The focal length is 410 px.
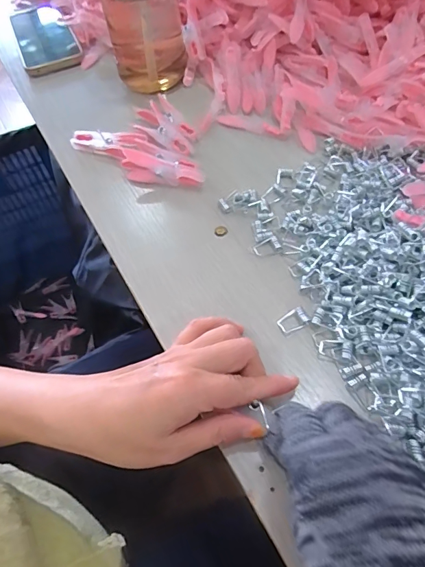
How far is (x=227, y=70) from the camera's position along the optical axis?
0.463 metres

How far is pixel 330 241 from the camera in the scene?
34.5 cm

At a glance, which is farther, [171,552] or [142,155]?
[171,552]

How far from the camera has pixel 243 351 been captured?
27.1 cm

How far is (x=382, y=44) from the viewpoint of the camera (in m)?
0.446

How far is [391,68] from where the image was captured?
1.386ft

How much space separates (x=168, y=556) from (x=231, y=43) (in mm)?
581

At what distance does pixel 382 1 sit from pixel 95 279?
0.618 metres

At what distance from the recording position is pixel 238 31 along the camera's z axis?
477 mm

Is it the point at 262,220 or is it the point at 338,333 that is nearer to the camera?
the point at 338,333

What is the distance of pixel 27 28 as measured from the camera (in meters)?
0.603

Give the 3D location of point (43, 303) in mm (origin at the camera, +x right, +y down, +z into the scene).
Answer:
(-475, 55, 1162)

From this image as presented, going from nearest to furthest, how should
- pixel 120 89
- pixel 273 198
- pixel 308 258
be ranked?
pixel 308 258, pixel 273 198, pixel 120 89

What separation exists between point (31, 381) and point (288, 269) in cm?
21.4

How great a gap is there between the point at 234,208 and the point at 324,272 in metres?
0.107

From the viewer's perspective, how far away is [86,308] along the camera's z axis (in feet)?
3.816

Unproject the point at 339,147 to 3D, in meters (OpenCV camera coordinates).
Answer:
(0.125, -0.134, 0.406)

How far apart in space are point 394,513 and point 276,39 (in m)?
0.470

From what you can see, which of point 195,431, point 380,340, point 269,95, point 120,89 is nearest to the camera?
point 195,431

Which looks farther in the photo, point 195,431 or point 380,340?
point 380,340

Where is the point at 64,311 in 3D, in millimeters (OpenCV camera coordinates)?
(-417, 78, 1162)

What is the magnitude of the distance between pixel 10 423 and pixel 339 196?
315 mm

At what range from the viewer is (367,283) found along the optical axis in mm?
310
